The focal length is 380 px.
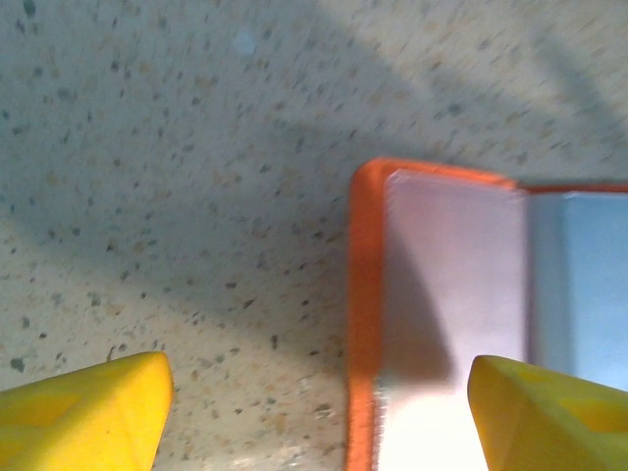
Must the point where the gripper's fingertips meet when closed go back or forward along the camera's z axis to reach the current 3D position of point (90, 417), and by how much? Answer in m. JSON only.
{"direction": "back", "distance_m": 0.031}

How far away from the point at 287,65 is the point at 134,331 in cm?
9.5

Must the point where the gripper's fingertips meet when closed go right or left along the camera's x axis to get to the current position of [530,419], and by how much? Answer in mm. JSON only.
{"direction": "right", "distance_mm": 38}

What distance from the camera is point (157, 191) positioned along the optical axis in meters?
0.115

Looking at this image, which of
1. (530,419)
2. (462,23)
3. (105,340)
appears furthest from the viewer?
(462,23)

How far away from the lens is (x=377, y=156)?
0.409ft

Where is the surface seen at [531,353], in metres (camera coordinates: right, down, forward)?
(0.072, 0.039, 0.125)

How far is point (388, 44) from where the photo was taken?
127 millimetres

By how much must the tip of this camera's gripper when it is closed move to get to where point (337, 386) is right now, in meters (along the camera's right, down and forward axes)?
(0.006, 0.013, 0.026)

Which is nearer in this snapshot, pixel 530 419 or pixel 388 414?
pixel 530 419

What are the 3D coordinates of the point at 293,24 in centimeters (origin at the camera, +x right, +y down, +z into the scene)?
(-0.7, -6.9, 12.4)

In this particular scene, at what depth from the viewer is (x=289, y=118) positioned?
12.2 cm

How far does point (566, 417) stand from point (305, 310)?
0.237ft

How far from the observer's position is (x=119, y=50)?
116 mm

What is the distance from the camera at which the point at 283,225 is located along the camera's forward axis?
0.393 feet

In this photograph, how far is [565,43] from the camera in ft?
0.447

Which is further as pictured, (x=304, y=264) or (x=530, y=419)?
(x=304, y=264)

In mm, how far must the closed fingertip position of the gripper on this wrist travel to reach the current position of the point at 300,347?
26

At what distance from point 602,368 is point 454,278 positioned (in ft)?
0.180

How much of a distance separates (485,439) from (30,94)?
0.154m

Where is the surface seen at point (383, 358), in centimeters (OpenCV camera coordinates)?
(2.1, 3.8, 11.8)

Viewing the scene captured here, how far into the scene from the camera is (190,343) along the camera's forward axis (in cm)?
11.4

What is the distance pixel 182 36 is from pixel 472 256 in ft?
0.380

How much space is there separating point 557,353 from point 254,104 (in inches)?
4.95

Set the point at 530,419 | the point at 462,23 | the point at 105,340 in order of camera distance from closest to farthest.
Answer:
1. the point at 530,419
2. the point at 105,340
3. the point at 462,23

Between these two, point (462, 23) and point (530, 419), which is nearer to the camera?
point (530, 419)

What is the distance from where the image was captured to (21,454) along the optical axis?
2.08 inches
